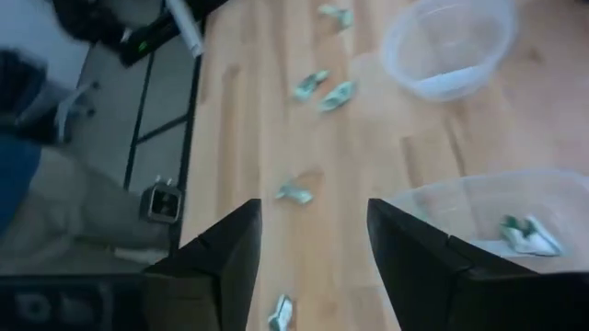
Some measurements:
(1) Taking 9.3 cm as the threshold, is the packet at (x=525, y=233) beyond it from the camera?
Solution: Yes.
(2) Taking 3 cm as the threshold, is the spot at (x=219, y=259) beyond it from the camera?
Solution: Yes.
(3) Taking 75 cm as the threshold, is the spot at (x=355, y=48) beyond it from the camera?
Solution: No.
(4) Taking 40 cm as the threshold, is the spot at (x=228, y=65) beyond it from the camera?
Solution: Yes.
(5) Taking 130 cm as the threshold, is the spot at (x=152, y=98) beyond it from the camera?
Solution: Yes.
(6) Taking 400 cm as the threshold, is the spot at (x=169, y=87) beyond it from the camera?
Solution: No.
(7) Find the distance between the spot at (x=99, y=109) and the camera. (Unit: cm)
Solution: 298.7
